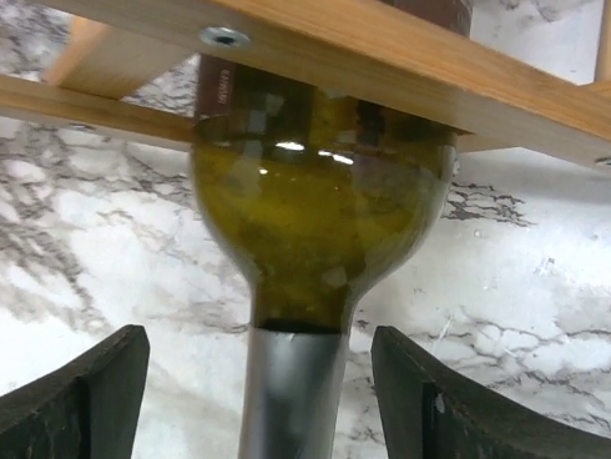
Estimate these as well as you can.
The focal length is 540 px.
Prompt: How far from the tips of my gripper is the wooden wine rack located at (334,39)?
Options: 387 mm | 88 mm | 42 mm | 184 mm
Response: 88 mm

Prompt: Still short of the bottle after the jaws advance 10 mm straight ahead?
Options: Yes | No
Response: Yes

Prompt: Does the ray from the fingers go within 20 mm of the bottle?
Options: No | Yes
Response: No

